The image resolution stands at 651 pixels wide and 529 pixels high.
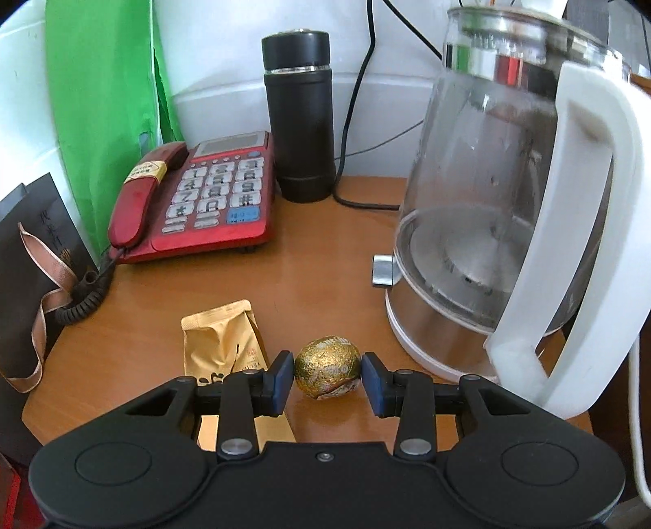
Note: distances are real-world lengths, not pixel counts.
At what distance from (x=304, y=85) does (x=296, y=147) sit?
74 mm

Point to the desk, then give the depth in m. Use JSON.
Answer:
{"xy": [334, 252], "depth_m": 0.279}

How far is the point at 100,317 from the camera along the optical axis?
0.758 feet

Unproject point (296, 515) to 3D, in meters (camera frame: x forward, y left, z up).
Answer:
(0.037, 0.005, -0.038)

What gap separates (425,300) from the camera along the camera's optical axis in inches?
6.05

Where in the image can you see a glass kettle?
(509, 195)

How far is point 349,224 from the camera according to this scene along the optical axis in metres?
0.312

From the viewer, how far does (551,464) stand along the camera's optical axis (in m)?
0.039

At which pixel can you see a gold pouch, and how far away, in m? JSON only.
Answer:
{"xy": [222, 340], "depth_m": 0.170}

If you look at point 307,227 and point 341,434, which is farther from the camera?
point 307,227

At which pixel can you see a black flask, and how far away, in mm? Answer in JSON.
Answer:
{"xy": [299, 118], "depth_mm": 289}

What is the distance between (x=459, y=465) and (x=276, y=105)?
34.0cm

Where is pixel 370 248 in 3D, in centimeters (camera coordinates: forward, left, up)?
(28.0, -4.3, 3.2)

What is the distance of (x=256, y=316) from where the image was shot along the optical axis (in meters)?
0.227

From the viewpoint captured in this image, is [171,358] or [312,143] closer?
[171,358]

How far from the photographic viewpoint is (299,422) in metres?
0.163

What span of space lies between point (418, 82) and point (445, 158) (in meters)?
0.302

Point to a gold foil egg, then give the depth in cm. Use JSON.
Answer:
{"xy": [328, 367], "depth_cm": 12.5}

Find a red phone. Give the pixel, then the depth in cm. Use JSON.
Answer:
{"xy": [195, 200], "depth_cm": 28.5}

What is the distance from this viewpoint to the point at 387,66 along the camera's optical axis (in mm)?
315

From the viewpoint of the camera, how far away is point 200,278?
262mm

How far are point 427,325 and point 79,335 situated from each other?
0.305 meters
